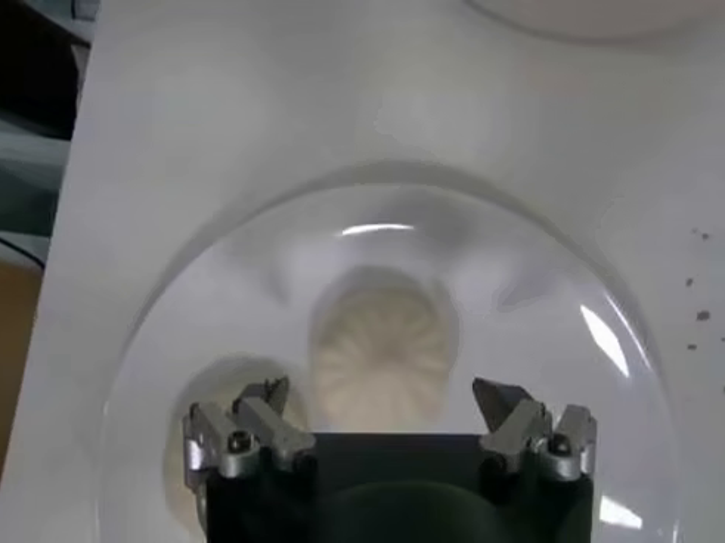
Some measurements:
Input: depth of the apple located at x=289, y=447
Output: No apple in view, so I can't say.
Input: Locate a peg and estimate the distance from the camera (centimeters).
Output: I don't see the peg anywhere in the frame.
